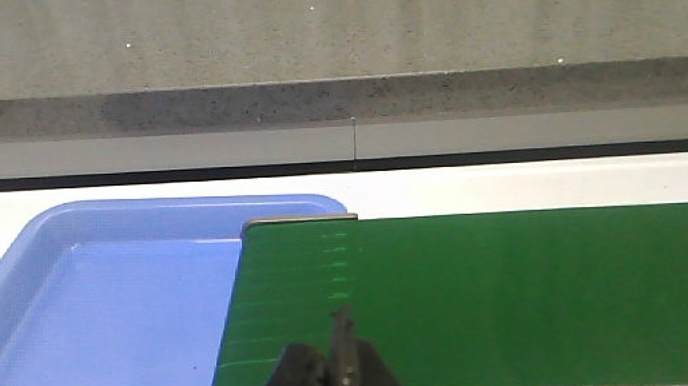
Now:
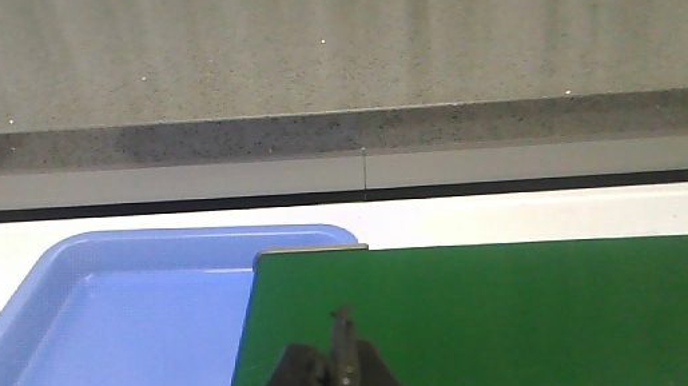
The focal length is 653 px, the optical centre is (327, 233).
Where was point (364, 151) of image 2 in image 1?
[353, 120]
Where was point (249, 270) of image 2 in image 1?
[237, 240]
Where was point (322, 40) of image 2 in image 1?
[311, 7]
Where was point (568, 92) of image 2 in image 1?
[560, 61]
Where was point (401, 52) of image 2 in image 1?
[391, 20]
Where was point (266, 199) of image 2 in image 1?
[254, 169]
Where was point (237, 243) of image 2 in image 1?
[225, 213]
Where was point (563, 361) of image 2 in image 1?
[552, 329]
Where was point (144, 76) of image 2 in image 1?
[129, 43]
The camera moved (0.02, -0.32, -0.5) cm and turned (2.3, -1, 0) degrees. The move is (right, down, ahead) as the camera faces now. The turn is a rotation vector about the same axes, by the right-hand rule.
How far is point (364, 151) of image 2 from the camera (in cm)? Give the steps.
Match in image 1: (353, 120)
Lens distortion: small
Without the rotation = (353, 120) rotated by (-2.3, 1, 0) degrees = (364, 147)
Disparity in y = 147 - 151 = -4 px, too small to triangulate
Depth ≈ 60.1 cm
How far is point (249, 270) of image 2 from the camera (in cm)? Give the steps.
Match in image 1: (237, 240)
Lens distortion: small
Without the rotation = (237, 240) rotated by (-2.3, 1, 0) degrees = (248, 266)
Disparity in y = 266 - 270 = -4 px, too small to triangulate
Depth ≈ 55.1 cm
